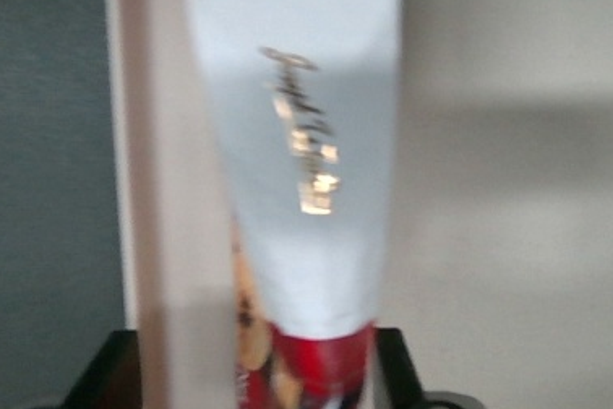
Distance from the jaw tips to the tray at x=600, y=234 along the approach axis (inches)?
I'd say 1.7 inches.

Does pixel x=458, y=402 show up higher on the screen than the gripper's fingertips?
No.

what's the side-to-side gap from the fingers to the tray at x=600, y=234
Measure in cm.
Should be 11.2 centimetres to the right.

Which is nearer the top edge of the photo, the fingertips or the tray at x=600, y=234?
The tray at x=600, y=234 is nearer the top of the photo than the fingertips.

